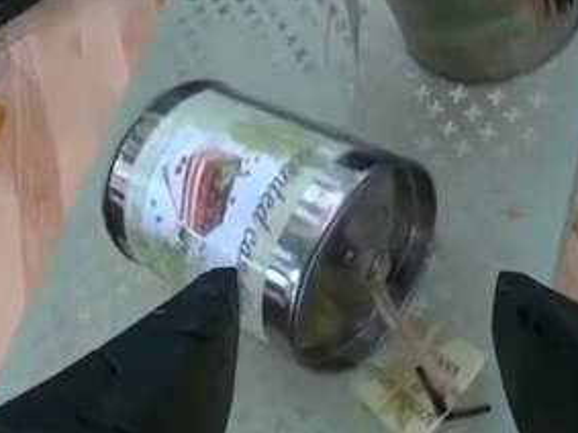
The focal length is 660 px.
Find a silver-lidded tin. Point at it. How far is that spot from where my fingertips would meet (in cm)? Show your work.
Where the fingertips would meet: at (367, 296), depth ≈ 10.9 cm
Silver-lidded tin: at (244, 190), depth ≈ 20.4 cm
Forward = object depth − fingertip depth = 20.4 − 10.9 = 9.5 cm
Right of the fingertips ≈ -2.9 cm
Down from the fingertips ≈ -1.6 cm
Total distance = √(forward² + right² + down²) = √(9.5² + (-2.9)² + (-1.6)²) = 10.1 cm
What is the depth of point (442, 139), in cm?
25.6
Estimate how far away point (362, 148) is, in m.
0.21
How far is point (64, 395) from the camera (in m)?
0.06
